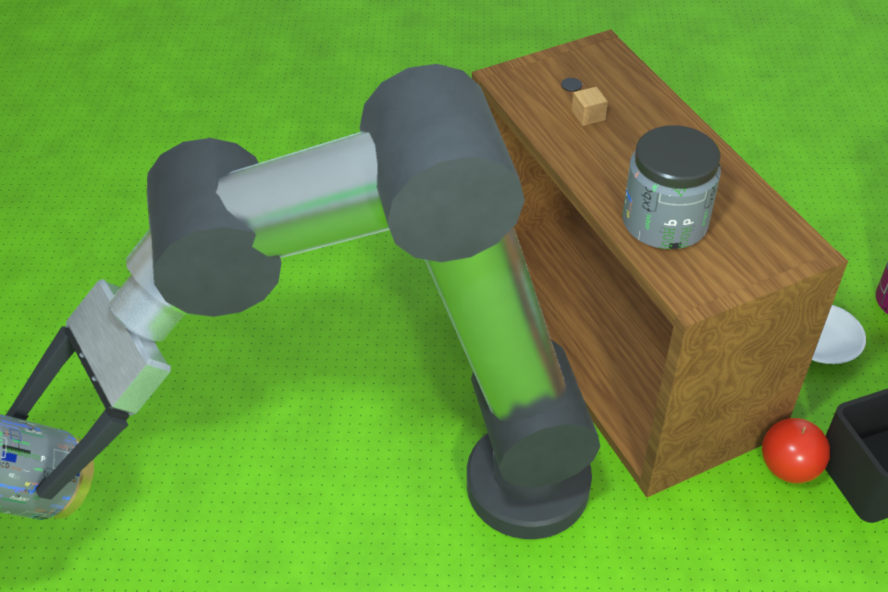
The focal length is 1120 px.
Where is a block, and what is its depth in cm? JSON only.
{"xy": [589, 105], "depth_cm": 123.5}
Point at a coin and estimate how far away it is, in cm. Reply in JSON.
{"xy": [572, 84], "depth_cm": 130.3}
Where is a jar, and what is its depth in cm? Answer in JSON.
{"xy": [34, 462], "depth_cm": 100.8}
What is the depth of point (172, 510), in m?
1.272
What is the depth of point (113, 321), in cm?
100.8
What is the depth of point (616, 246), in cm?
113.1
